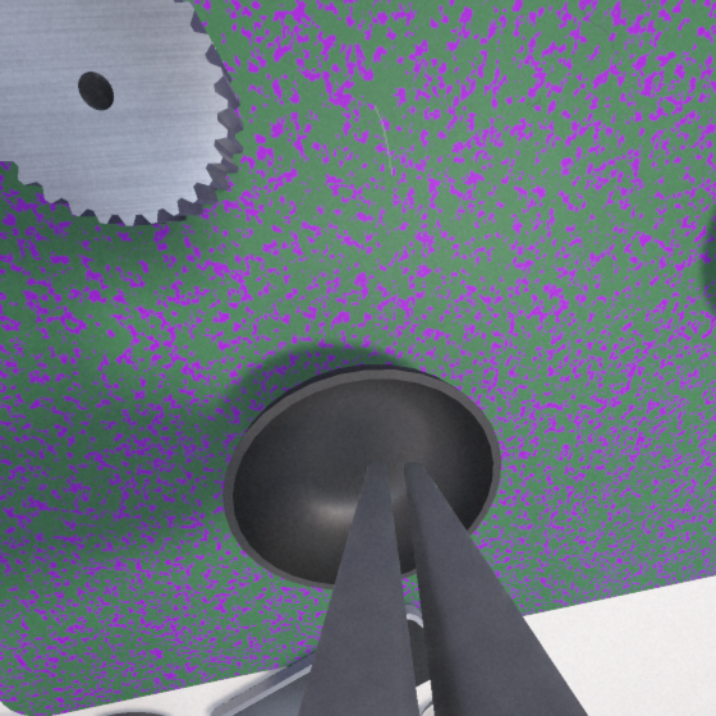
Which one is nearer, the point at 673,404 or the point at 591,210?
the point at 591,210

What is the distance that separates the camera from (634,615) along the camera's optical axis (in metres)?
0.23

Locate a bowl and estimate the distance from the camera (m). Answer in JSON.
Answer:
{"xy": [330, 458], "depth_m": 0.139}

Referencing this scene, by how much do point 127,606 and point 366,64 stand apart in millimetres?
234

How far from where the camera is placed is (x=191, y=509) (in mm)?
143

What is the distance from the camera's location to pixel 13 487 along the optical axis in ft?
0.42

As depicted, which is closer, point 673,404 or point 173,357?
point 173,357

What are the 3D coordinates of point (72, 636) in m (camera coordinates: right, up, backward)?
(-0.135, -0.131, -0.162)

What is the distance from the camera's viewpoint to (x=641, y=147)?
0.11 m

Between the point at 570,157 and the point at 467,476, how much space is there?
0.12 metres

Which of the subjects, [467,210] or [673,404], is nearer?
[467,210]

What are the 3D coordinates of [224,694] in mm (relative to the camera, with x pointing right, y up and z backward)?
(-78, -197, -201)

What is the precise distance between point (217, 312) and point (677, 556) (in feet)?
0.96

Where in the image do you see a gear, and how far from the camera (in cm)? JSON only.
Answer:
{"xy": [143, 120], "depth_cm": 7.4}

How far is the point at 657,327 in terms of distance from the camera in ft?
0.47

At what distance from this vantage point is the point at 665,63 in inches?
4.11

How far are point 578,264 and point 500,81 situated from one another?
2.59 inches

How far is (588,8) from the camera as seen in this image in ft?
0.32

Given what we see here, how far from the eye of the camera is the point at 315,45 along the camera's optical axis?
91 mm
